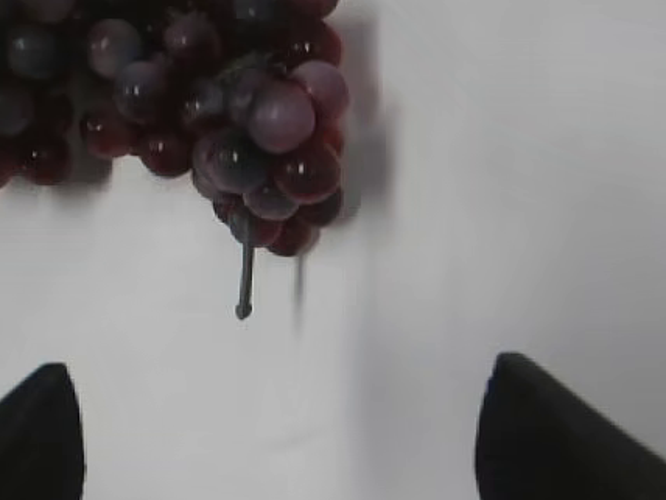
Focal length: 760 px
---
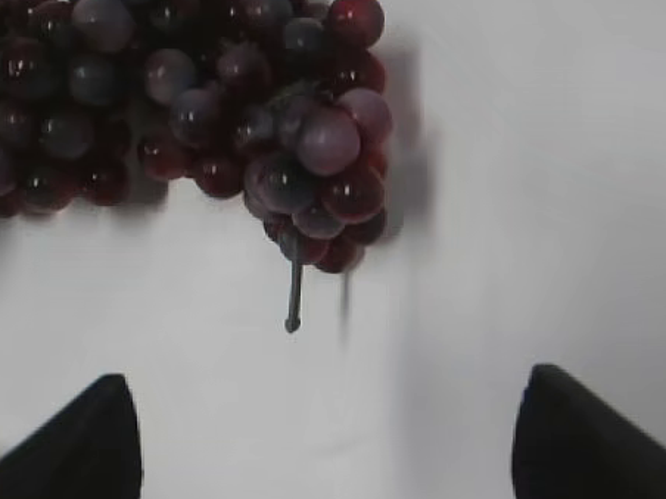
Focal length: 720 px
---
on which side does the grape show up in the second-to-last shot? left
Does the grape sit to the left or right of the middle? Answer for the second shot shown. left
